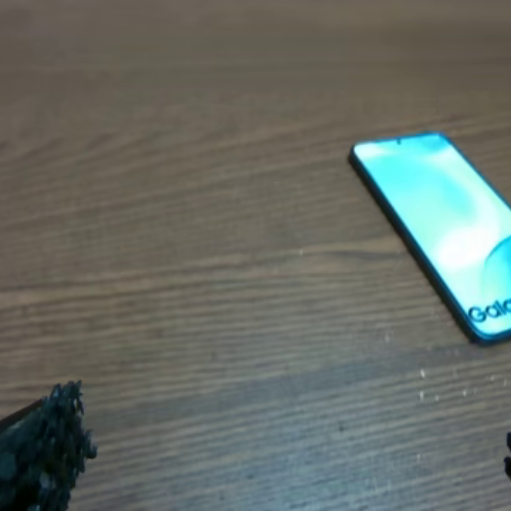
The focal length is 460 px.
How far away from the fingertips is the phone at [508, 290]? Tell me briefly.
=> That's about 17.8 cm.
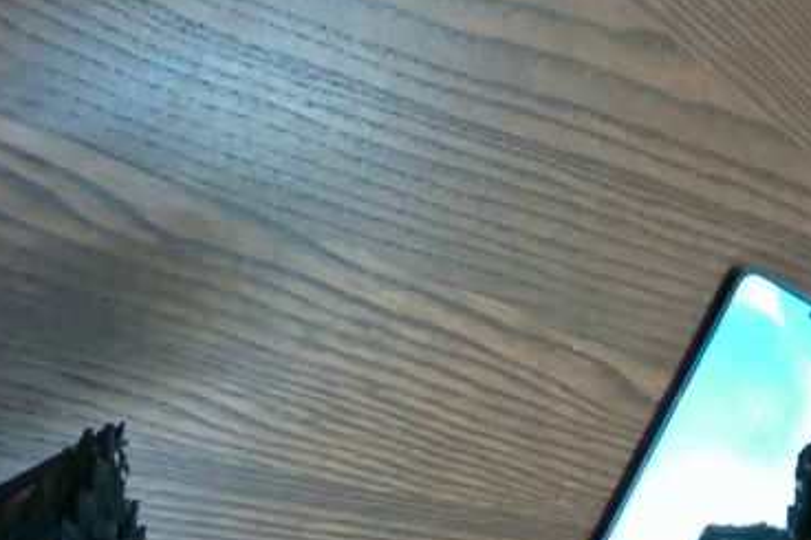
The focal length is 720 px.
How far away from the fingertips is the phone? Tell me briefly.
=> That's about 28.3 cm.
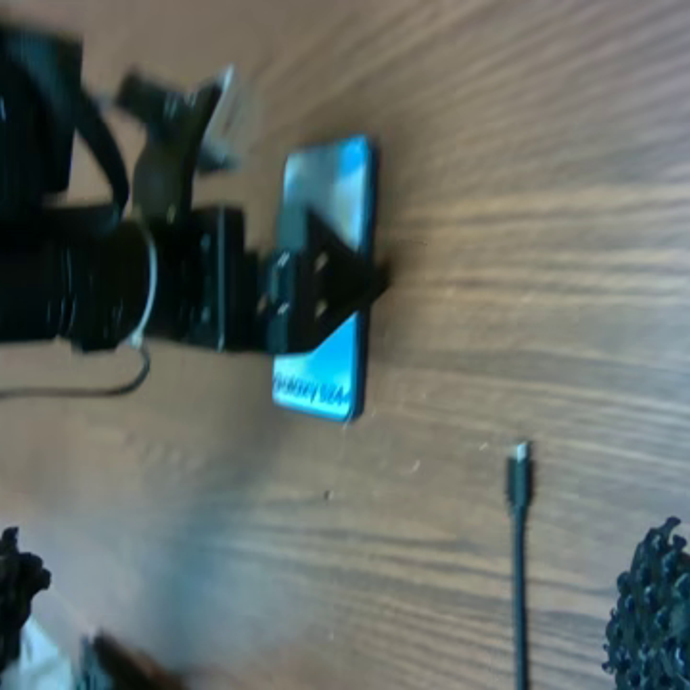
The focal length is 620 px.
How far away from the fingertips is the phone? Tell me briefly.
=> That's about 30.1 cm.
